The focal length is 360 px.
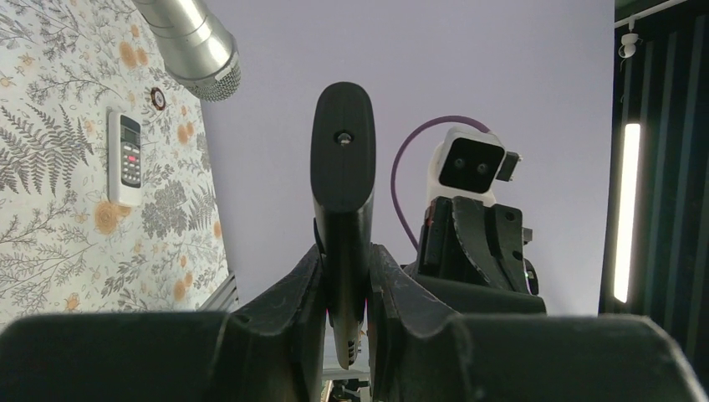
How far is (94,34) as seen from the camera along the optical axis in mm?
493

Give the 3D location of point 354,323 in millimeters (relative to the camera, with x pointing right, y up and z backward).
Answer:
(0, -42, -126)

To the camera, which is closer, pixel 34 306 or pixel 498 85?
pixel 34 306

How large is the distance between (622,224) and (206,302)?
264.2 cm

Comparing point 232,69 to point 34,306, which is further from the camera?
point 34,306

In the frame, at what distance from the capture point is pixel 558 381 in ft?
0.10

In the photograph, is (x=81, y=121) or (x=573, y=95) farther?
(x=573, y=95)

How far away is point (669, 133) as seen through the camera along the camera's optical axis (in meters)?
1.98

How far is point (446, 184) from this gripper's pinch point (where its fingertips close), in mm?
155

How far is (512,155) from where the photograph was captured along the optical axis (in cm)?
27.7

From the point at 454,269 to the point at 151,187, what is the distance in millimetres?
547

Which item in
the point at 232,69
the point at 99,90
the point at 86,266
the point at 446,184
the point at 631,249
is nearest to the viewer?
the point at 232,69

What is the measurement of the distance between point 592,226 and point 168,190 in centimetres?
95.5

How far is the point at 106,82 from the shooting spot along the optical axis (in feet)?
1.67

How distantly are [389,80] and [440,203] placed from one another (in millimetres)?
638

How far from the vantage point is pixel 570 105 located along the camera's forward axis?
82.6 centimetres

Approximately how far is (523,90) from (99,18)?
81.5 cm

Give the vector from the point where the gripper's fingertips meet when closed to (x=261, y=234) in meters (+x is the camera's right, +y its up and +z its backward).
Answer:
(-0.235, -0.056, -0.749)

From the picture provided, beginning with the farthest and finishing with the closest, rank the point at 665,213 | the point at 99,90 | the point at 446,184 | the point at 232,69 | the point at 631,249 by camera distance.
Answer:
the point at 631,249
the point at 665,213
the point at 99,90
the point at 446,184
the point at 232,69

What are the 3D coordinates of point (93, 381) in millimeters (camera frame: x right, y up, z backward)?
(-22, -15, -30)

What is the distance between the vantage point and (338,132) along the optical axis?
82 millimetres

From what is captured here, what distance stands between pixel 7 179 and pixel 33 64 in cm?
13.7

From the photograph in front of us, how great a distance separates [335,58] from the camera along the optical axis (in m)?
0.82

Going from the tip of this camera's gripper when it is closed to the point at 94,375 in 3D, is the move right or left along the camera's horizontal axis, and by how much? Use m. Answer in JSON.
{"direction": "left", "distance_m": 0.020}

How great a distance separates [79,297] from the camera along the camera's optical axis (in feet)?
1.41

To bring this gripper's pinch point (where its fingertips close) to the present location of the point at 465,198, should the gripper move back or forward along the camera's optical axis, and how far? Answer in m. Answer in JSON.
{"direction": "forward", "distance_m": 0.101}

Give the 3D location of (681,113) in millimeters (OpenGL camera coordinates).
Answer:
(1736, 486, -1898)
